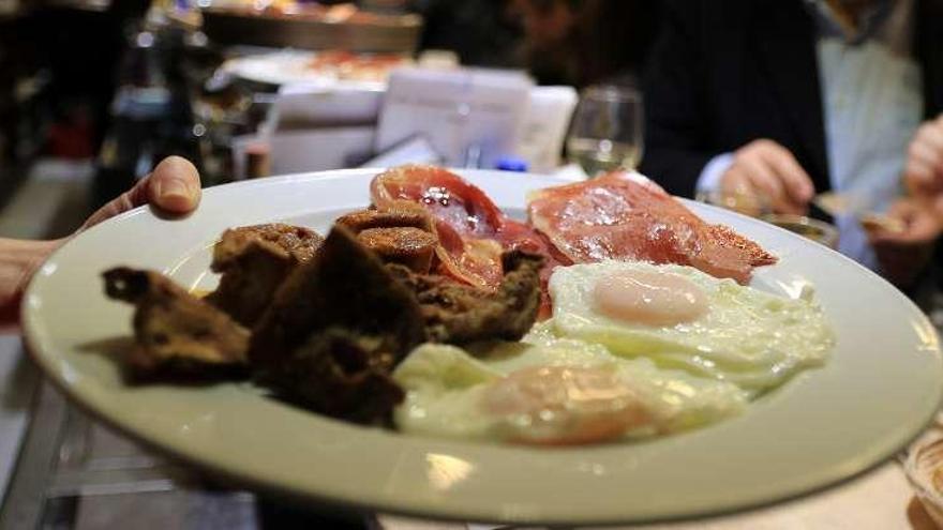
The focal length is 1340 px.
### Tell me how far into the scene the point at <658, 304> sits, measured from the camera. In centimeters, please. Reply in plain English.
In this image, the depth of the point at <658, 304> is roughly 48.7cm.

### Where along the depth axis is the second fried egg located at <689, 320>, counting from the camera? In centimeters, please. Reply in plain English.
The camera sees the second fried egg located at <689, 320> at a depth of 48.8cm.

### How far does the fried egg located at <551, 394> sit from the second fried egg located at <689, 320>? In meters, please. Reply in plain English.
A string stretched from the second fried egg located at <689, 320> to the fried egg located at <551, 394> would measure 0.083m.

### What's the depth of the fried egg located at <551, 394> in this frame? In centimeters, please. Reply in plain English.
The depth of the fried egg located at <551, 394> is 42.9cm.

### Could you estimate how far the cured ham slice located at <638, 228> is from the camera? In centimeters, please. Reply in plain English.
The range from the camera to the cured ham slice located at <638, 228> is 55.0cm.

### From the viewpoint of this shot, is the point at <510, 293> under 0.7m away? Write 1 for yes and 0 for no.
1

